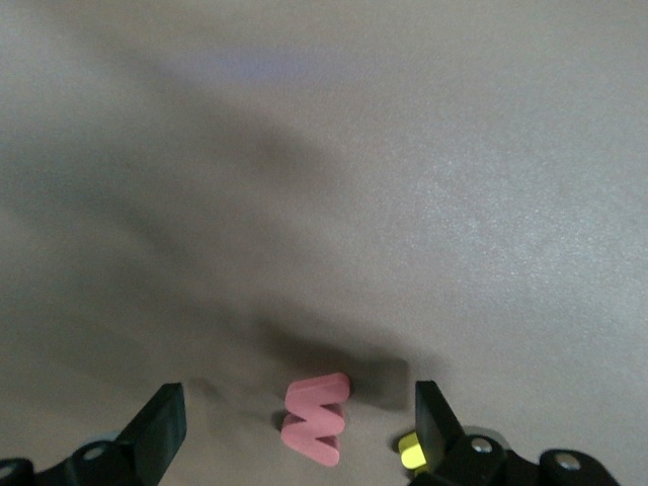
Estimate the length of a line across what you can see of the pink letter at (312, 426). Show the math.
True size ≈ 3.2 cm
Endpoints: (308, 457), (320, 376)
Size in pixels = sqrt((320 - 308)^2 + (457 - 376)^2) = 82 px
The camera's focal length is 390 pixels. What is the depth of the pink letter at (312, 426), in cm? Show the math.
Depth = focal length * true size / size in pixels = 390 * 3.2 / 82 = 15.2 cm
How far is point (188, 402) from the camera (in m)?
0.16
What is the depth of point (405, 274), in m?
0.15
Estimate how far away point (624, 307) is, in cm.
14.8
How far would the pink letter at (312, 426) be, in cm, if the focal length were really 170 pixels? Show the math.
Depth = focal length * true size / size in pixels = 170 * 3.2 / 82 = 6.6 cm
